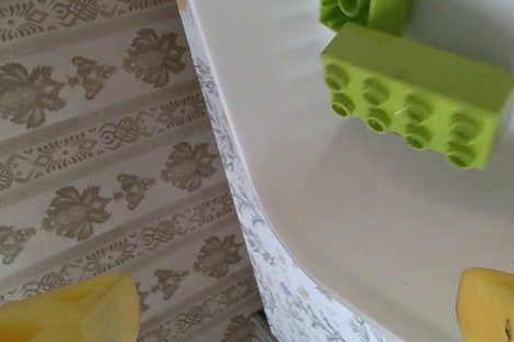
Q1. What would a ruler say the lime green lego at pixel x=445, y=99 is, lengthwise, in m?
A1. 0.064 m

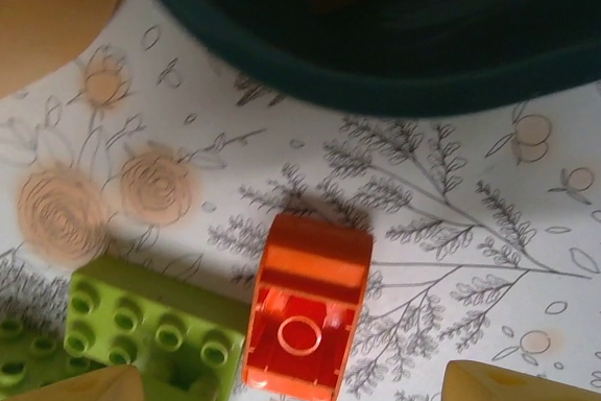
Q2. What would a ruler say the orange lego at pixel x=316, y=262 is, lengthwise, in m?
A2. 0.056 m

